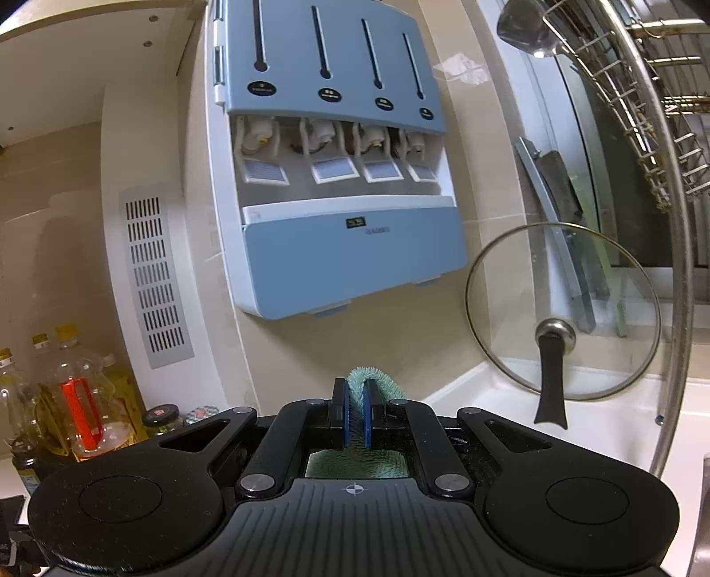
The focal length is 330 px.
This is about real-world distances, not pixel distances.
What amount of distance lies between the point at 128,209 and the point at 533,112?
31.18 inches

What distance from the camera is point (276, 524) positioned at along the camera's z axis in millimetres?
45

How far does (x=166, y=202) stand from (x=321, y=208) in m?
0.343

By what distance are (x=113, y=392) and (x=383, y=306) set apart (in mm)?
415

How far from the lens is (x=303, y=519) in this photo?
0.047 m

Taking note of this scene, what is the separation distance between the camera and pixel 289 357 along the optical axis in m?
0.377

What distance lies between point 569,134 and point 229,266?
690mm

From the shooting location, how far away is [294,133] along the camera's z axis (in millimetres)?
320

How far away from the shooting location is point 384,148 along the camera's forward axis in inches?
15.39

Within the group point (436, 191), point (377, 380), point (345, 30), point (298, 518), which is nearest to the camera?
point (298, 518)

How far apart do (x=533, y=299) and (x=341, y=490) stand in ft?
1.957

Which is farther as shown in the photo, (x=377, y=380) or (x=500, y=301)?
(x=500, y=301)

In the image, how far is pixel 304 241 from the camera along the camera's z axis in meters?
0.300

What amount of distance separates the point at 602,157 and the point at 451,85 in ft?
1.150

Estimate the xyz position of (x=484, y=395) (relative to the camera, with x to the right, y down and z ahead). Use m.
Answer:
(0.255, 0.172, 0.592)

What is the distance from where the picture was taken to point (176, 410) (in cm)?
44.8

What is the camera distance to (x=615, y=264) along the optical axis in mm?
410

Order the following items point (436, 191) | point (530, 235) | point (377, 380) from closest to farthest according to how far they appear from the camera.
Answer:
1. point (377, 380)
2. point (436, 191)
3. point (530, 235)

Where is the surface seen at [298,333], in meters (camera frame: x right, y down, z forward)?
(-0.063, 0.032, 0.383)

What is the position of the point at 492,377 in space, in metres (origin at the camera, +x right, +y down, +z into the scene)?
(0.279, 0.142, 0.611)

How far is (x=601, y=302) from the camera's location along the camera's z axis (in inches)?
18.22

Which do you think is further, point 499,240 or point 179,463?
point 499,240

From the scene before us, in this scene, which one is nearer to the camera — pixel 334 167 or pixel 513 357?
pixel 334 167
